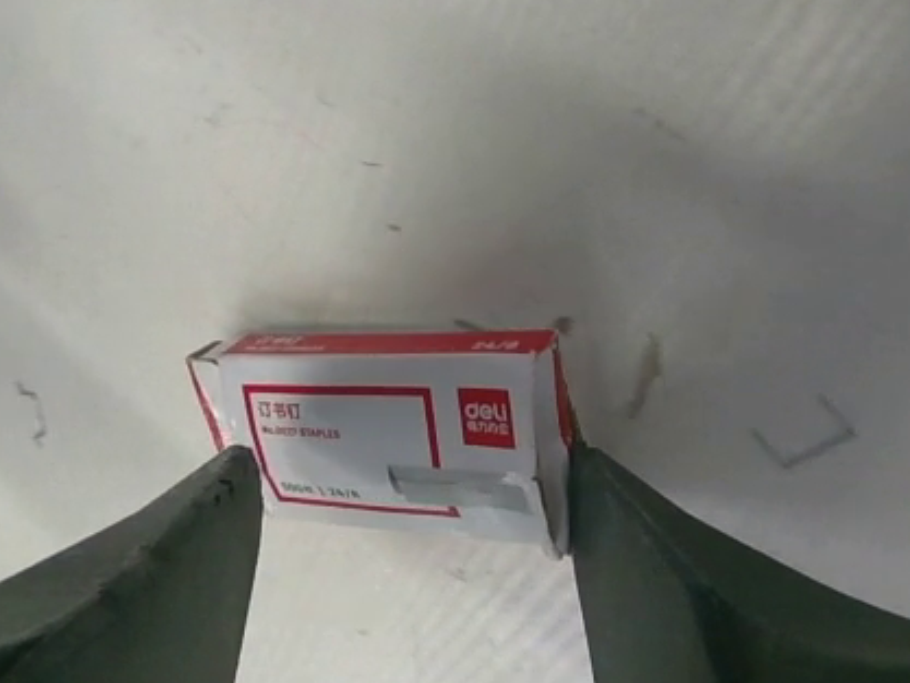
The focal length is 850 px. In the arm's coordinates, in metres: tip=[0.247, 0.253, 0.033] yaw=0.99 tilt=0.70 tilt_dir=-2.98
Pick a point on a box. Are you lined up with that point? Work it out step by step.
Box: at (430, 433)
Where the gripper would land if lowered straight down: (415, 463)
Gap right in the image: about 0.003 m
Gap up in the image: about 0.007 m
Image right, in the arm's axes = (cos(yaw), sin(yaw)) = (cos(0.99), sin(0.99)) = (0.549, 0.836)
Image up, in the arm's axes = (-sin(yaw), cos(yaw)) = (-0.836, 0.549)
Move = gap right * image right + gap up * image up = 0.003 * (0.549, 0.836) + 0.007 * (-0.836, 0.549) = (-0.004, 0.006) m
New position = tip + move = (0.247, 0.253) + (-0.004, 0.006) = (0.243, 0.259) m
Distance to move = sqrt((-0.004)^2 + 0.006^2) = 0.007 m
Lined up (within 0.02 m)? 0.007 < 0.02, so yes
